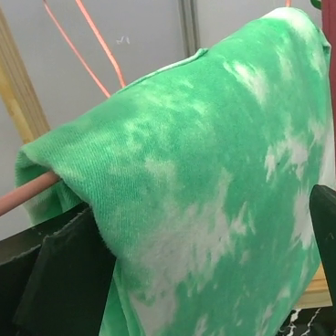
- Tell me the gap between the fingertips and the trousers located at (x=217, y=171). (in centimeters) Format: JSON
- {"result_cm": 1.0}
